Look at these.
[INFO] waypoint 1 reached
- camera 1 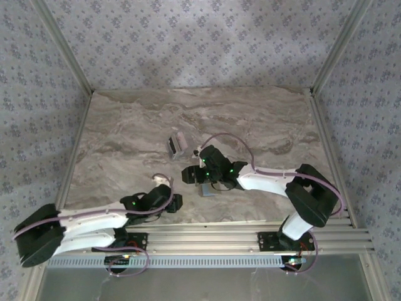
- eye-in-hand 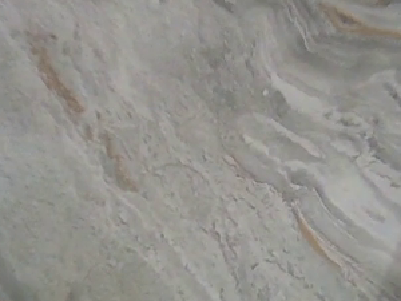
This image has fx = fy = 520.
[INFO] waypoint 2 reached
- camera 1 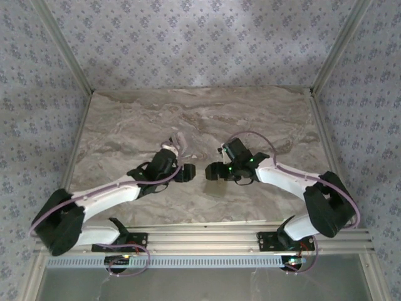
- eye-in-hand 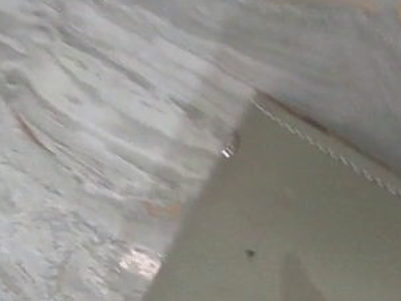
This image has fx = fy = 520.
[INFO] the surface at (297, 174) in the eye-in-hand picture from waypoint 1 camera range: 19.9 centimetres
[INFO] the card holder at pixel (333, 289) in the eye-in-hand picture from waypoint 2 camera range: 13.0 centimetres
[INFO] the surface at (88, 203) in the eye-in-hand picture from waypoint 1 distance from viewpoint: 25.1 centimetres
